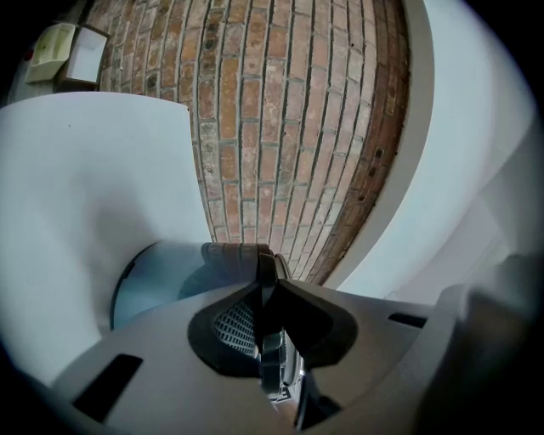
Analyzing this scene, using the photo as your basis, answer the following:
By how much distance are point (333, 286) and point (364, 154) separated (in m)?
0.739

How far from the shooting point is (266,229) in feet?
1.712

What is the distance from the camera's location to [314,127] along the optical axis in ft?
1.045

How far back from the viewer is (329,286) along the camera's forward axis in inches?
29.26

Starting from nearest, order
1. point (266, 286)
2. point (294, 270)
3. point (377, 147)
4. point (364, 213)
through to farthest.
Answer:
point (266, 286), point (377, 147), point (364, 213), point (294, 270)

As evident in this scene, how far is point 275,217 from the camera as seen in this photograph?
49.0 centimetres

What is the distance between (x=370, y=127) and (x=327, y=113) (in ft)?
0.557

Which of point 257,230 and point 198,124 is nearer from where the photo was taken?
point 198,124

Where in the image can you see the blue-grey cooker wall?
[153, 280]

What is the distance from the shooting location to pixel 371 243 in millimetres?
459

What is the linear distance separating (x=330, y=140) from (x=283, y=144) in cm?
15.0

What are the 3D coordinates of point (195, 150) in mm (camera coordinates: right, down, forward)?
(-217, -197, 327)

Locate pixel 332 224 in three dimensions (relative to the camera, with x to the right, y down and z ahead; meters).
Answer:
(0.288, 0.034, 0.541)

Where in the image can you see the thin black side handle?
(263, 265)

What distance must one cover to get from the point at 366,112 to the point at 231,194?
0.529 meters

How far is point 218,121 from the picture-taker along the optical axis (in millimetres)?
291

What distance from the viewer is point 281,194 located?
438 mm

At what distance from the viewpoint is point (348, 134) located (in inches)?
13.02

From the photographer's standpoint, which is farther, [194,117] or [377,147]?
[377,147]
